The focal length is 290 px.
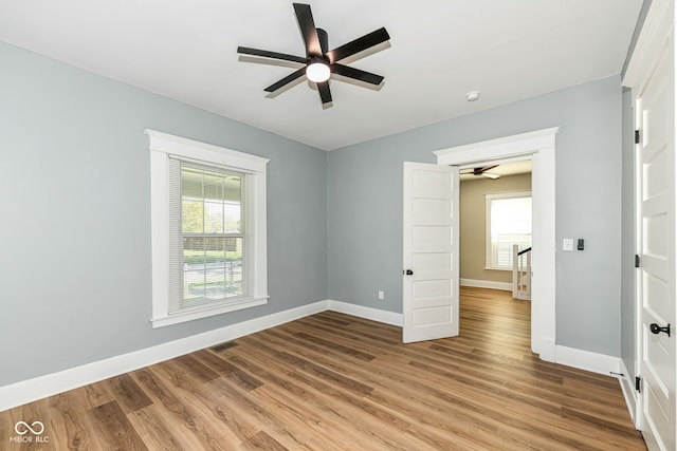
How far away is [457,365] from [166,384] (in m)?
2.73

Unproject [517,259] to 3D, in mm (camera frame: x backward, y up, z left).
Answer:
(-6250, -721, -3819)

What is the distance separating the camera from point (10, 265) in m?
2.26

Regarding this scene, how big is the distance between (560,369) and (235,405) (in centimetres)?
301

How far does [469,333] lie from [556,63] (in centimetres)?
314

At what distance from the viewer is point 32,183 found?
237 centimetres

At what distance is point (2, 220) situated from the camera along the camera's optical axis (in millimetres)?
2229

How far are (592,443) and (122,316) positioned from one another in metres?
3.84

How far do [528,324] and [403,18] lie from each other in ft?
13.9

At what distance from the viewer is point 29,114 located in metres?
2.36

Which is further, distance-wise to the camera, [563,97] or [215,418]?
[563,97]

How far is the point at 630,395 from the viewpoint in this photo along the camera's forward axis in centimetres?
226

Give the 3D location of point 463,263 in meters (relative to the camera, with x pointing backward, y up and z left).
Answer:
(-7.62, -0.99, -3.26)

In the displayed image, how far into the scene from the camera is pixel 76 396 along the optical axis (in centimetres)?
241

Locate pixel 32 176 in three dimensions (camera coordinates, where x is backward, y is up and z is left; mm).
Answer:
(-2365, 392, 2469)

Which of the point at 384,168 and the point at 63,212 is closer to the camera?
the point at 63,212

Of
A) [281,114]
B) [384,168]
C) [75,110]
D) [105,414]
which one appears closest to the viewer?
[105,414]

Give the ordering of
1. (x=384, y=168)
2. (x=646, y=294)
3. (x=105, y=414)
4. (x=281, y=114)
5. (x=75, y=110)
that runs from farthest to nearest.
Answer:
(x=384, y=168)
(x=281, y=114)
(x=75, y=110)
(x=105, y=414)
(x=646, y=294)

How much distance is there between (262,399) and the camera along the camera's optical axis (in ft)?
7.75

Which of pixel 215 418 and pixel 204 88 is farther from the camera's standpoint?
pixel 204 88

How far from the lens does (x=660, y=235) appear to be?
5.23 feet

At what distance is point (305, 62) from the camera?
209 cm

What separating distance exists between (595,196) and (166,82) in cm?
430
